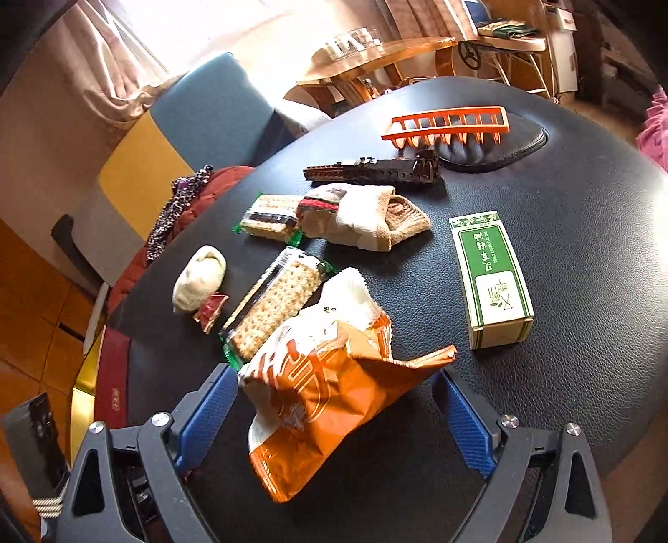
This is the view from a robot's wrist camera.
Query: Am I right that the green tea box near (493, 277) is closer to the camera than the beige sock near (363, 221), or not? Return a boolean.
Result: true
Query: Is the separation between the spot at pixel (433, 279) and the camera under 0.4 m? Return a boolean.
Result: true
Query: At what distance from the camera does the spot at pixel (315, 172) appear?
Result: 0.269 m
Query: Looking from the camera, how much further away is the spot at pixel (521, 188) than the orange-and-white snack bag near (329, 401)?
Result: 0.064 m
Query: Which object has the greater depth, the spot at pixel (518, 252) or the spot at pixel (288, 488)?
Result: the spot at pixel (518, 252)
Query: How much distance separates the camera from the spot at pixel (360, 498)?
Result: 0.107 m
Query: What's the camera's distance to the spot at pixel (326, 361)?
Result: 0.096 m
